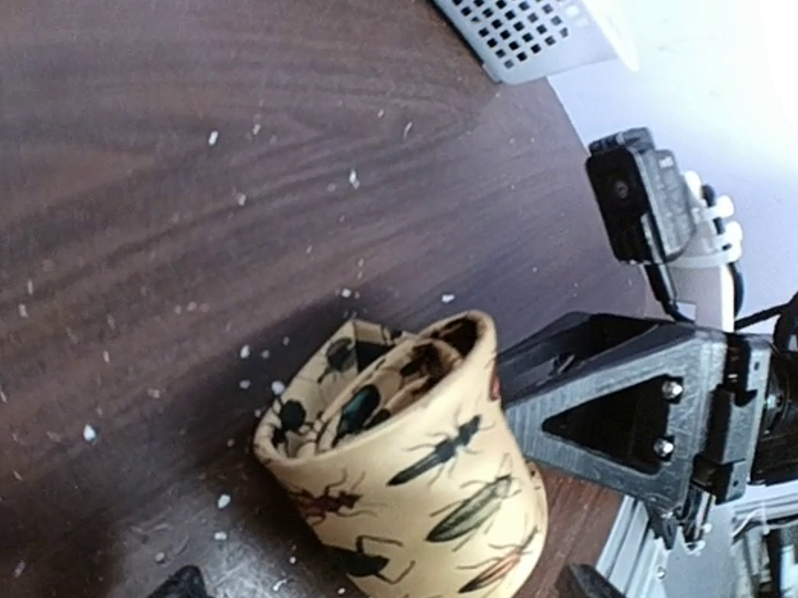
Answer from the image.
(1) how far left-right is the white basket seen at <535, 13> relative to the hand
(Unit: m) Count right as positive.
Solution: +0.102
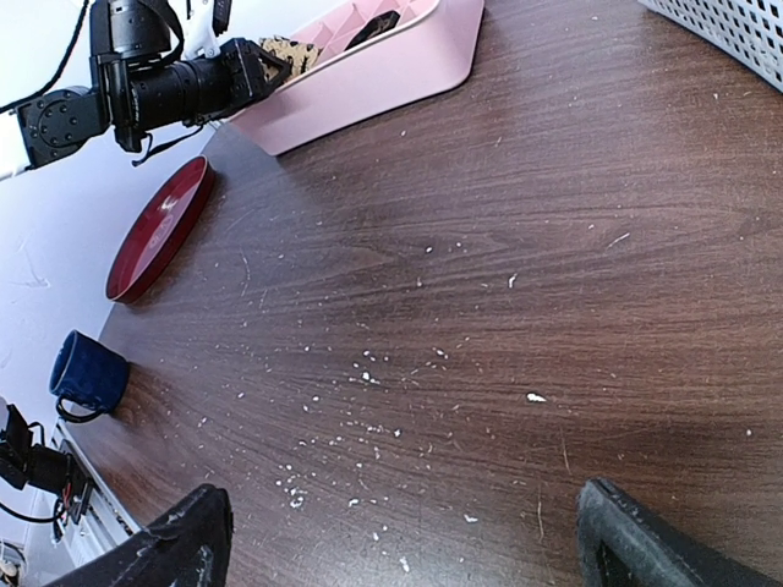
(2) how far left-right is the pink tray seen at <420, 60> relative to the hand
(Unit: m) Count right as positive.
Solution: +0.019
